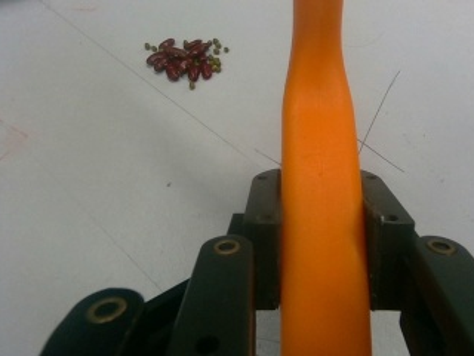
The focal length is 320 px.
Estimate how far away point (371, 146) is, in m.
0.223
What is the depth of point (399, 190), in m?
0.207
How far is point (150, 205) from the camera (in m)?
0.196
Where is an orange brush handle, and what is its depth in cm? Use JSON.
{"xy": [326, 324], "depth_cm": 7.5}
